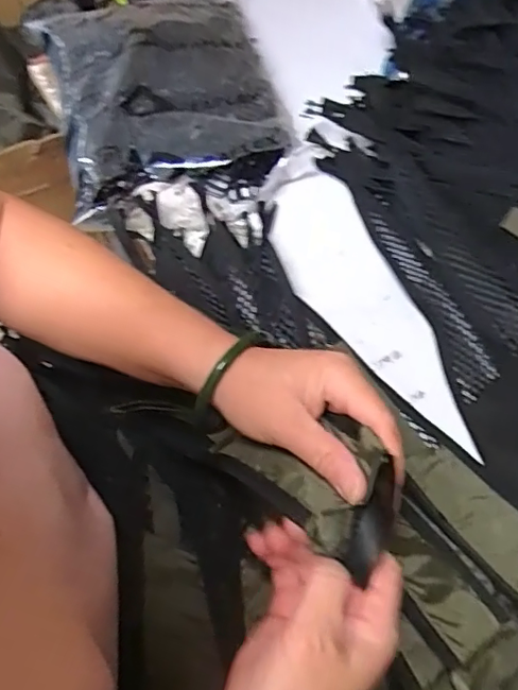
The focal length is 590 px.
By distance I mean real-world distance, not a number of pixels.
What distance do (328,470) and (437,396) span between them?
0.25 meters

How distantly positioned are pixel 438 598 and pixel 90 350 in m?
0.28

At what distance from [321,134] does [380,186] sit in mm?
110

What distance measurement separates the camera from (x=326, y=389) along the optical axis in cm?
32.5

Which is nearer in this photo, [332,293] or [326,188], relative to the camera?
[332,293]

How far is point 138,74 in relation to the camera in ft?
2.23

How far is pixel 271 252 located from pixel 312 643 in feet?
1.22

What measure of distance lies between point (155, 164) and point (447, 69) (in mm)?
319

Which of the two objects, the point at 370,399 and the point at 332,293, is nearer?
the point at 370,399

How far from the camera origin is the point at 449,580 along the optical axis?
1.307 ft

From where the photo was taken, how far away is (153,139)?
2.178ft

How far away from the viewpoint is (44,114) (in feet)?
3.69

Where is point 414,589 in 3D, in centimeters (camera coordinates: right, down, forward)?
(10.2, 16.1, 38.7)

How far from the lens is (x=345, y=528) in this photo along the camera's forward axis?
0.31 metres

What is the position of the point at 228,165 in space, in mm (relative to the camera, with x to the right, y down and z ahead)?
(-33, -197, 647)

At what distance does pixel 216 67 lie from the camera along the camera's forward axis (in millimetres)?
685

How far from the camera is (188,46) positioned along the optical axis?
2.266 feet

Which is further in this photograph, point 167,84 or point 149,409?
point 167,84

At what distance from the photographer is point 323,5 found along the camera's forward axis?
82.7 centimetres

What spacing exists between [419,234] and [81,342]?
1.181ft

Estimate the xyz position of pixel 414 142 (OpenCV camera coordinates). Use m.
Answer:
(0.163, -0.212, 0.617)

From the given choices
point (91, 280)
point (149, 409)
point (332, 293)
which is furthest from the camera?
point (332, 293)

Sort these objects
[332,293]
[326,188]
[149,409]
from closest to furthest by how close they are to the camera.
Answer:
[149,409]
[332,293]
[326,188]
